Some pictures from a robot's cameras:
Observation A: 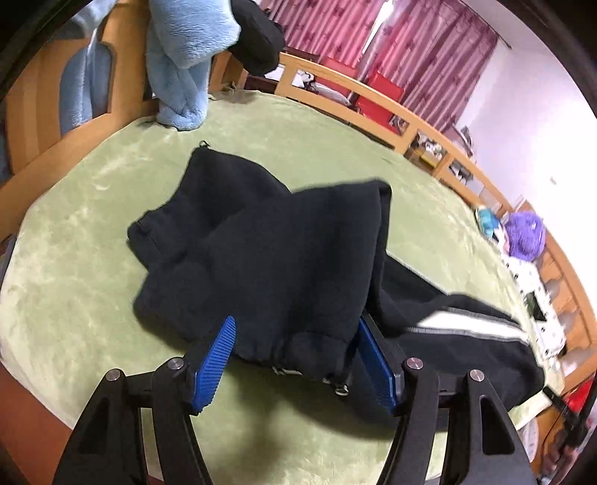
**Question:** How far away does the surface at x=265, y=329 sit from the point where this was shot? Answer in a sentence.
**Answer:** The camera sees the surface at x=265, y=329 at a depth of 156mm.

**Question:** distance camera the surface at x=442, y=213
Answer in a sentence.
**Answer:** The surface at x=442, y=213 appears at a camera distance of 754mm.

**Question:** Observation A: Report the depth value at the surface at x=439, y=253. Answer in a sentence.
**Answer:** The camera is separated from the surface at x=439, y=253 by 512mm.

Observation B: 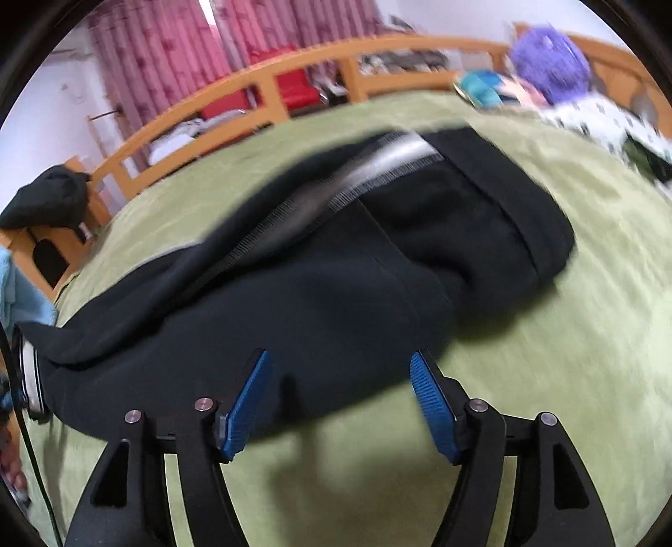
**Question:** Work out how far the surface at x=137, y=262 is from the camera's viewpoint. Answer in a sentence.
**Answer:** From where the picture was taken, the surface at x=137, y=262 is about 404mm away.

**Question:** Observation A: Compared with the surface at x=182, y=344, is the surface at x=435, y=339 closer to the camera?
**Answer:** No.

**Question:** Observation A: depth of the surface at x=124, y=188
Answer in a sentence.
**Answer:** The camera depth at the surface at x=124, y=188 is 256mm.

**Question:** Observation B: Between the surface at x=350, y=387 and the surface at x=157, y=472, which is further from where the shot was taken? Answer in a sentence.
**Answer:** Between the surface at x=157, y=472 and the surface at x=350, y=387, the more distant from the lens is the surface at x=350, y=387.

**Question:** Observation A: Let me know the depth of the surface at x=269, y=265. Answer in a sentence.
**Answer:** Relative to the camera, the surface at x=269, y=265 sits at a depth of 164mm.

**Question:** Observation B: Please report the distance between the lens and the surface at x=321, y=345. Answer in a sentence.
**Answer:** The image puts the surface at x=321, y=345 at a depth of 157mm.

